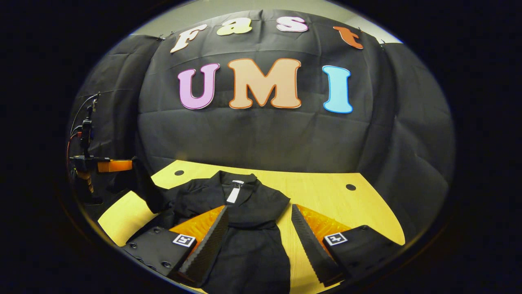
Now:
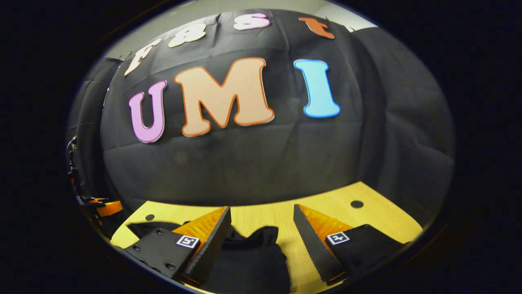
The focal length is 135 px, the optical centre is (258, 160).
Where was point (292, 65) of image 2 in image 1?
[321, 69]
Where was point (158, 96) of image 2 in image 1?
[211, 75]
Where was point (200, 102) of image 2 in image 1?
[247, 85]
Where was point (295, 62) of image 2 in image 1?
[324, 67]
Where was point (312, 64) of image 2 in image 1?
[337, 70]
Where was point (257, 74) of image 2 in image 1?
[293, 72]
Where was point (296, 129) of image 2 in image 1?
[315, 118]
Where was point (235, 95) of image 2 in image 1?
[275, 85]
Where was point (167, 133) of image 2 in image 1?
[214, 104]
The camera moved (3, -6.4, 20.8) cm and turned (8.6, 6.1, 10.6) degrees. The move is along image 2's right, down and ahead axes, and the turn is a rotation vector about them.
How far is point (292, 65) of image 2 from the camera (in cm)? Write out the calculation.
Same point in image 1: (321, 69)
Lens distortion: too large to triangulate
Depth by eye ≈ 38.6 cm
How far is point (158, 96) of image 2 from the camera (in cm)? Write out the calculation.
Same point in image 1: (211, 75)
Lens distortion: too large to triangulate
Depth by eye ≈ 39.0 cm
